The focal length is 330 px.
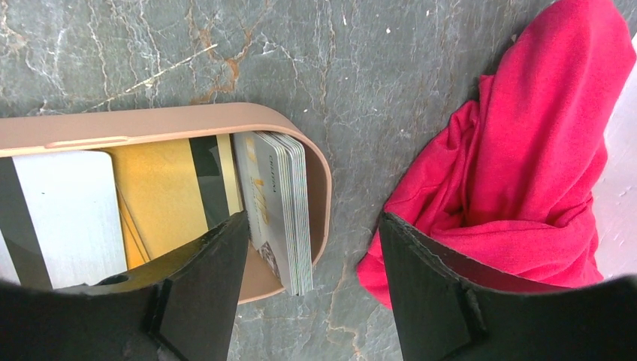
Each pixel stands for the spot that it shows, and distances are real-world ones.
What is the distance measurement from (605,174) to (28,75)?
0.410 meters

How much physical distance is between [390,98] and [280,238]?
110 mm

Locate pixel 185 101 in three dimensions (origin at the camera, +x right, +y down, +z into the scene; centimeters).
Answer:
(-6.4, -3.9, 15.8)

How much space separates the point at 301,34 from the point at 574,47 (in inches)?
5.72

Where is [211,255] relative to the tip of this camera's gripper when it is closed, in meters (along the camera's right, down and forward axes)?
(-0.030, 0.005, -0.053)

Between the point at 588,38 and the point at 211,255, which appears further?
the point at 588,38

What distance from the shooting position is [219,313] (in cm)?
10.5

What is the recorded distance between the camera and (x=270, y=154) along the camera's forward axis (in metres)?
0.135

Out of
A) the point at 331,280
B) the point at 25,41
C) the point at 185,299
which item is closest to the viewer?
the point at 185,299

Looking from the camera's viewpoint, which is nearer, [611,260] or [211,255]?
[211,255]

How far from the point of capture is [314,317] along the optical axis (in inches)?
10.98

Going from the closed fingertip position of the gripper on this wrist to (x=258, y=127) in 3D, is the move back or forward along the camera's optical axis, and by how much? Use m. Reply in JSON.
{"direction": "back", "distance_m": 0.019}

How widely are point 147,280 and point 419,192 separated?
191 mm

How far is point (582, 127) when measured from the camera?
7.19 inches

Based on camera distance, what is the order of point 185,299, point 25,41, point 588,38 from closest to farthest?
1. point 185,299
2. point 25,41
3. point 588,38

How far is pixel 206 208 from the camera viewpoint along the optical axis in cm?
17.3

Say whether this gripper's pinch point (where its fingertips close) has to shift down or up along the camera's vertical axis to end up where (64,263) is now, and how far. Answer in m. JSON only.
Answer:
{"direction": "down", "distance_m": 0.023}

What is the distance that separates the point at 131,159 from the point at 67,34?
5.4cm

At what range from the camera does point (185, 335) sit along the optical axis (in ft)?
0.257

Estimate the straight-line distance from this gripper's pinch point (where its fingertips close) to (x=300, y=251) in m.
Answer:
0.020

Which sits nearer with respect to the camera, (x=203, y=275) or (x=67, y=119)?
(x=203, y=275)

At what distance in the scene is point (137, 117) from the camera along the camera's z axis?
134 mm

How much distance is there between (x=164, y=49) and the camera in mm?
145

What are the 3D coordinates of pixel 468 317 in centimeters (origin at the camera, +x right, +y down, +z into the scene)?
(3.0, 2.7, 6.3)

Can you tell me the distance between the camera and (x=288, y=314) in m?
0.265

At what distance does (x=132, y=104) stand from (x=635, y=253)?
0.377m

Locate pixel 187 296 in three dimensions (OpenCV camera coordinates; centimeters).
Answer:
(-3.2, 2.8, 7.9)
